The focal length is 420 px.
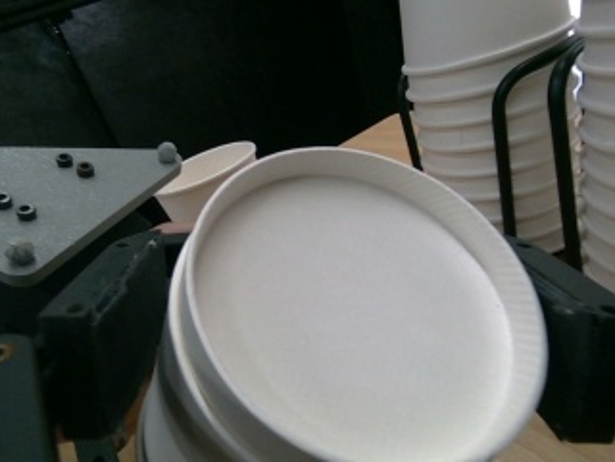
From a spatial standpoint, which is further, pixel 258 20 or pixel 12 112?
pixel 258 20

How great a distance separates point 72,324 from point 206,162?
0.305m

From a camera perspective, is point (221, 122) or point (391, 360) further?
point (221, 122)

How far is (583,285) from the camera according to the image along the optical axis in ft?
0.258

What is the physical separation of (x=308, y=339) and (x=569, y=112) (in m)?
0.192

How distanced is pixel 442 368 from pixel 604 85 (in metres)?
0.145

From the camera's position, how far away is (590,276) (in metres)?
0.208

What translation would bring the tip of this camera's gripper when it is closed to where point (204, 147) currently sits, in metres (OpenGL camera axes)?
(-0.306, 0.253, -1.104)

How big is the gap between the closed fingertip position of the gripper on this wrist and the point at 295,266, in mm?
37

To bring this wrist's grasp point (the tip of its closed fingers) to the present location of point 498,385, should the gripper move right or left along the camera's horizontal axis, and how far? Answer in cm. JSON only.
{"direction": "right", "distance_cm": 3.0}

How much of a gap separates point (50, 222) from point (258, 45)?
124.6 cm

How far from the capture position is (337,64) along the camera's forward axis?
1362 millimetres

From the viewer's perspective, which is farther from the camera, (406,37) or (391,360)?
(406,37)

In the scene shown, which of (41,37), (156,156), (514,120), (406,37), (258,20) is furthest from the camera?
(258,20)

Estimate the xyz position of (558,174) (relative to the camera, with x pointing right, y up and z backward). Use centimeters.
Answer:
(11.4, 2.6, -19.7)

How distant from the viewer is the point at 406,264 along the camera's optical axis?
0.083m

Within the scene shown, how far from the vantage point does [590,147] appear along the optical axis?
7.00 inches

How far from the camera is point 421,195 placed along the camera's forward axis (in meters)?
0.089

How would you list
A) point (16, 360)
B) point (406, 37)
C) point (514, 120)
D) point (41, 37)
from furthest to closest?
point (41, 37) → point (406, 37) → point (514, 120) → point (16, 360)

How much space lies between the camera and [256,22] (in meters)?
1.195

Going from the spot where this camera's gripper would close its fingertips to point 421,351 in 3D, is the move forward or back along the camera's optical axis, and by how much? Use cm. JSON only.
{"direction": "back", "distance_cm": 4.0}

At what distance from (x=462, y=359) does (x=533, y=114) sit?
0.604 feet

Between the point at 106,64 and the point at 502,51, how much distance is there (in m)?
1.088

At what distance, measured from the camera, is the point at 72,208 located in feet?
0.332

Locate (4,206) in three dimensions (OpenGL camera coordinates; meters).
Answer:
(-0.073, 0.006, -0.095)

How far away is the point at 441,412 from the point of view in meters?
0.066

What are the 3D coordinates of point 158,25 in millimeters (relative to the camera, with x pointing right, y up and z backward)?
(-391, 538, -1067)
